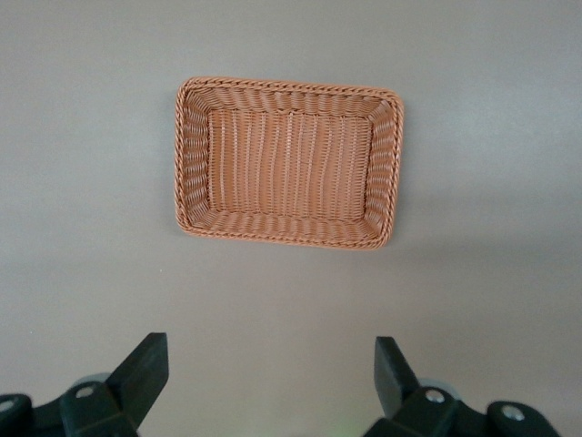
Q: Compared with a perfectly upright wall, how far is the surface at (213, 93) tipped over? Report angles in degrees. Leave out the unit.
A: 25
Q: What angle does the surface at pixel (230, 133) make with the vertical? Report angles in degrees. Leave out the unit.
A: 89
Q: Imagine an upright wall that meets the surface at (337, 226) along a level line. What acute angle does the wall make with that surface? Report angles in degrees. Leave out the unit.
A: 27
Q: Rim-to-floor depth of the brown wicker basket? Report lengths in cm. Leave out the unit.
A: 5.7
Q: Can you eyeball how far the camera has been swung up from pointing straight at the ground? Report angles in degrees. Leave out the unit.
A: 9
